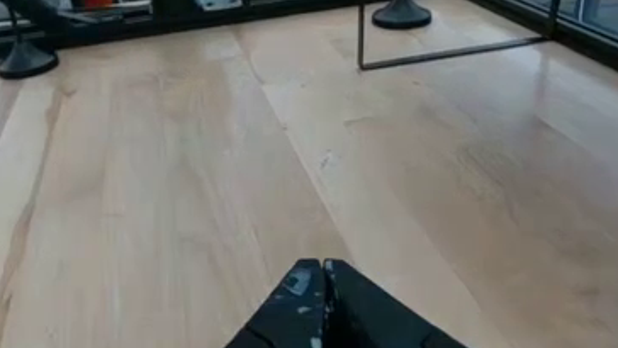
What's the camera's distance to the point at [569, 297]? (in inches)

10.8 in

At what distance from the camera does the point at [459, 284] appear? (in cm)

28.5 cm

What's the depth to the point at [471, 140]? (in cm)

41.5 cm

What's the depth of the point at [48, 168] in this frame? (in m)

0.408 m

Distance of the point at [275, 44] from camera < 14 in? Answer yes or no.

no

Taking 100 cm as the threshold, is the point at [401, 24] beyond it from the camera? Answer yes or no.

no

